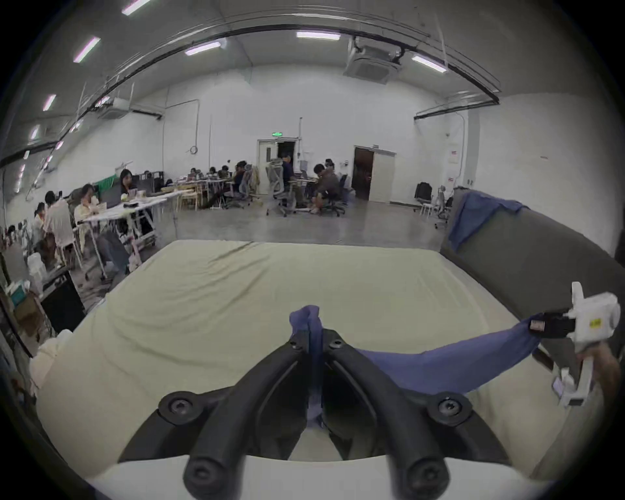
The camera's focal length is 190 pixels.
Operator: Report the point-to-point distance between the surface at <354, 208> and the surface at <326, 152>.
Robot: 2.6 meters
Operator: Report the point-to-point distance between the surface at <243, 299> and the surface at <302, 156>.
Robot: 6.6 meters
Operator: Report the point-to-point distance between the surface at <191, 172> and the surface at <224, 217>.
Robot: 3.5 meters
